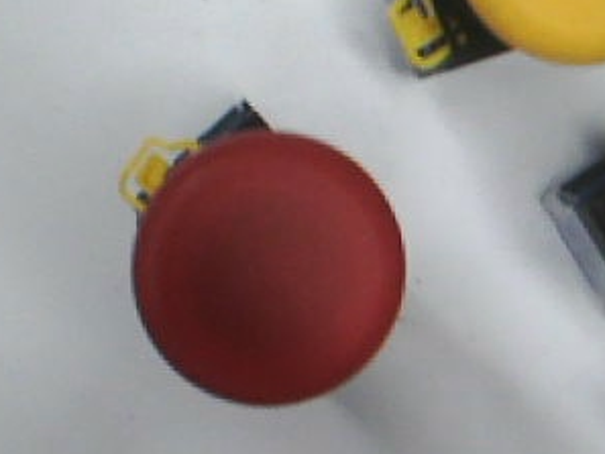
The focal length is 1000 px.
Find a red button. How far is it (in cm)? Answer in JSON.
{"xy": [269, 243], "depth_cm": 13.6}
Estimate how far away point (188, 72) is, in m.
0.205
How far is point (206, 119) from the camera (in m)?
0.207
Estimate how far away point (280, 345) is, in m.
0.139
